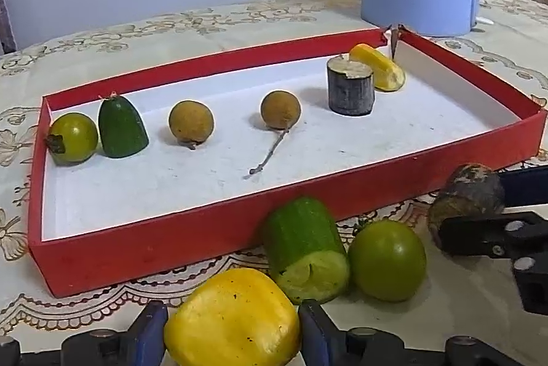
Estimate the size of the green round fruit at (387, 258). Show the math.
Physical size ≈ 3.5 cm
Opposite edges: (387, 220), (387, 301)
Apparent size = 301 - 220 = 81 px
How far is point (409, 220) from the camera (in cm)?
23.5
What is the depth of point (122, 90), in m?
0.355
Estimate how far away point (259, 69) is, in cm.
37.9
